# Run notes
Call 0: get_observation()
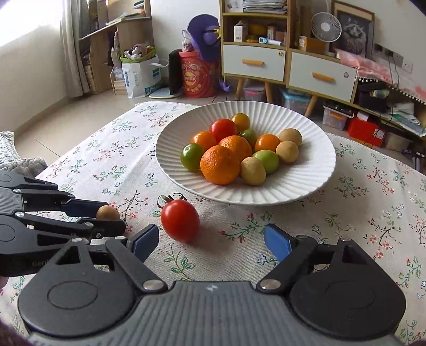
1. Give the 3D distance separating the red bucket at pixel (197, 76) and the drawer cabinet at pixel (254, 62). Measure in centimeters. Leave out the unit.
41.8
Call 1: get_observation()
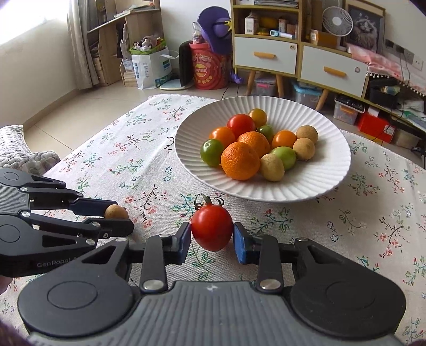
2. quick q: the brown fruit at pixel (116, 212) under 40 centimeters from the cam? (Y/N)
Y.
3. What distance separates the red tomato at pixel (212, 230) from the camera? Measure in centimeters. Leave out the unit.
12.8
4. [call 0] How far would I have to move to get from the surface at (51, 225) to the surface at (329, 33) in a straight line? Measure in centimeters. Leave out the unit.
123.6
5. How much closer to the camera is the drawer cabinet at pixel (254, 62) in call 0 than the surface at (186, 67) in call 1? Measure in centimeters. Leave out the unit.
26.8
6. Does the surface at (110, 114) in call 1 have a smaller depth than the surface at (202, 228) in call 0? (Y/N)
N.
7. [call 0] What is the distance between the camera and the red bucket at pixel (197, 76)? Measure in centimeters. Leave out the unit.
116.8
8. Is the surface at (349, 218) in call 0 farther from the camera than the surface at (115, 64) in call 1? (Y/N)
N.
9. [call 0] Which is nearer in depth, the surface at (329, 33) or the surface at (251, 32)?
surface at (329, 33)
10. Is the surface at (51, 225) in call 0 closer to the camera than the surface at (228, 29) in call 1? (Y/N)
Y.
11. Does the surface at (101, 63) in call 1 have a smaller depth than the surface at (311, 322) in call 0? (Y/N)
N.
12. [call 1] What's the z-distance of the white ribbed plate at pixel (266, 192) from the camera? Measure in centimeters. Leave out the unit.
16.6
